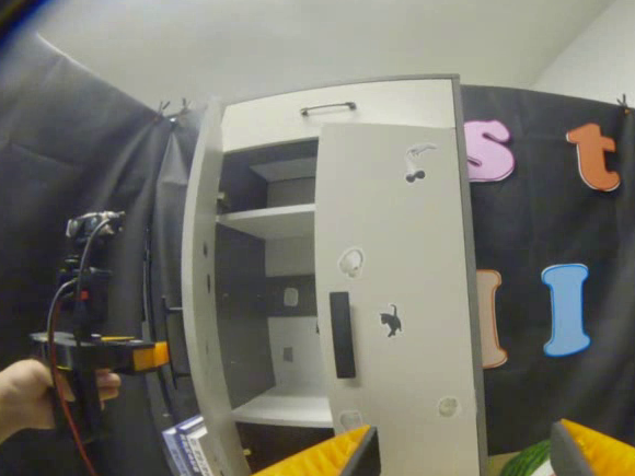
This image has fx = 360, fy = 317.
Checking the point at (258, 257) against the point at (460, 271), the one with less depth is the point at (460, 271).
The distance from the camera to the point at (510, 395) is 0.798 meters.
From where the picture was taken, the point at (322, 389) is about 0.836 meters away.
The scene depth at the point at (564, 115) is 0.929 meters.
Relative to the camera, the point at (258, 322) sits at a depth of 0.850 meters.
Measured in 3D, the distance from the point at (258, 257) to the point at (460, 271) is 0.525 meters.
